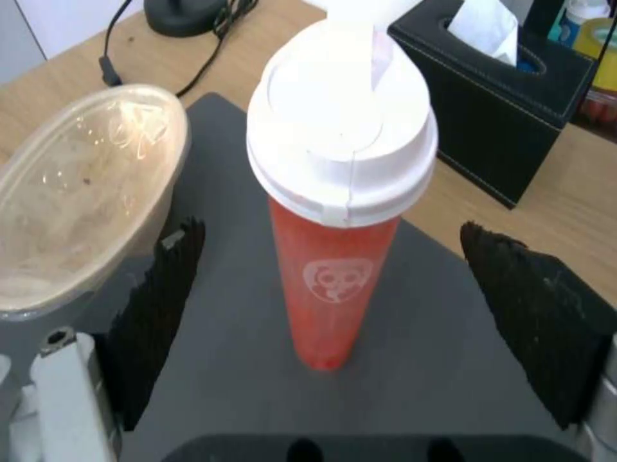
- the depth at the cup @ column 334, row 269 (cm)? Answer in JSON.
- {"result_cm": 15.2}
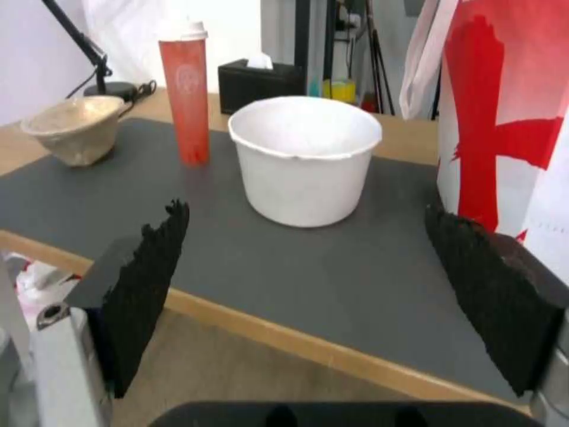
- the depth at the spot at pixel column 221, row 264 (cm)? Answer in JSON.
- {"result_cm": 36.4}
